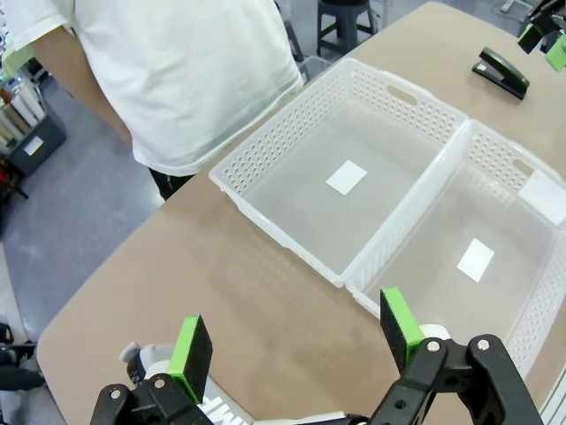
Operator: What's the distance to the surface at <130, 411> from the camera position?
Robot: approximately 3.3 inches
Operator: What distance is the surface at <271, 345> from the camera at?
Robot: approximately 14.0 inches
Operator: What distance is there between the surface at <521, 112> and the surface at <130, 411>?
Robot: approximately 25.9 inches
